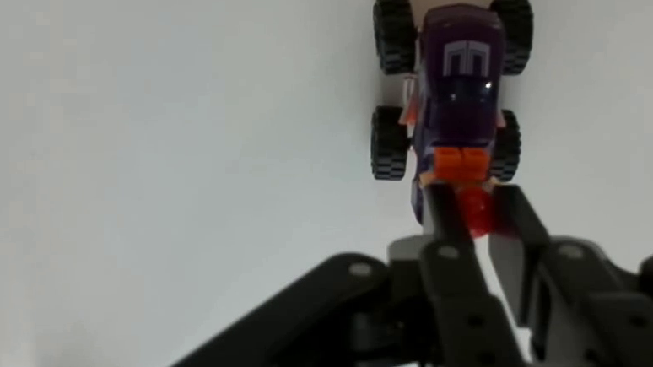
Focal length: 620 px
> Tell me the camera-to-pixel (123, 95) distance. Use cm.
23.5
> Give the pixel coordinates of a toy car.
(463, 69)
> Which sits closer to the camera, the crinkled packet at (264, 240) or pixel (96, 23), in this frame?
not in the image
